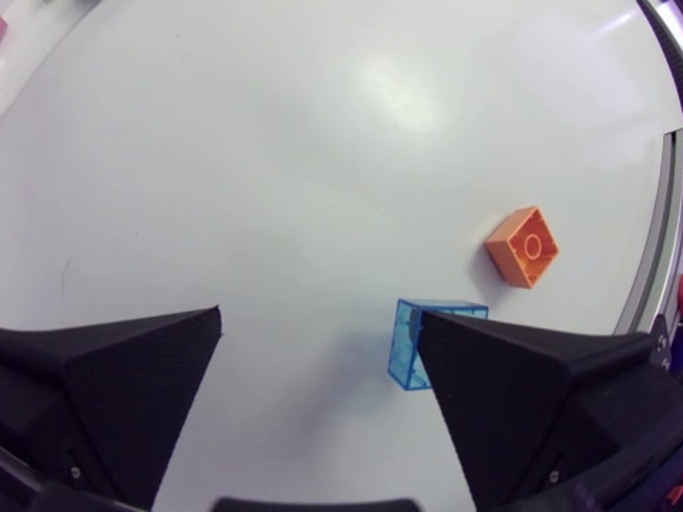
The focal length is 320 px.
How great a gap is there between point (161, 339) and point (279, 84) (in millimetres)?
134

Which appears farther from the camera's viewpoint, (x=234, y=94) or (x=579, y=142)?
(x=579, y=142)

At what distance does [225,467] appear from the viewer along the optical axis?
14.0cm

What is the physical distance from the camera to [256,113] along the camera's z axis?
0.143m

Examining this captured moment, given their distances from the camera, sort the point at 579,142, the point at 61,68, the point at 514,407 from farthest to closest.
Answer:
1. the point at 579,142
2. the point at 61,68
3. the point at 514,407

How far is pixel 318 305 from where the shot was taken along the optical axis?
14.9 centimetres

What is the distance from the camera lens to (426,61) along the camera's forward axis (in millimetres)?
162

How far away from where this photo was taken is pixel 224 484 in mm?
139

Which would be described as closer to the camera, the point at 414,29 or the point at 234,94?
the point at 234,94

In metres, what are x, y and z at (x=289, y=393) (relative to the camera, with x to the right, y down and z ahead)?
(-0.024, 0.068, 0.147)

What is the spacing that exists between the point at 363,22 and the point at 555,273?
0.653 feet

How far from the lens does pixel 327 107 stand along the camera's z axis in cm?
15.0

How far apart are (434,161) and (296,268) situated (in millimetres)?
91

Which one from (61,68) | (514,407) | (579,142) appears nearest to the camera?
(514,407)

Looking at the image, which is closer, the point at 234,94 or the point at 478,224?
the point at 234,94

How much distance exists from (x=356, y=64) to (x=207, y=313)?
0.145 metres

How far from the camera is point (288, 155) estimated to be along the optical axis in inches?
5.75

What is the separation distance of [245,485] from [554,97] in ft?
1.081

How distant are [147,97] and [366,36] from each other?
0.128 m

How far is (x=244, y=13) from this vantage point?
0.140 meters

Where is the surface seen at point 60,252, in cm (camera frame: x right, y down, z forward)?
(-14.6, 0.1, 12.2)

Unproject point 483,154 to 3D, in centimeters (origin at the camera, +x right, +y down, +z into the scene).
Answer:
(8.3, -5.7, 16.8)

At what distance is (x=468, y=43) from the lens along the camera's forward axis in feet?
0.554
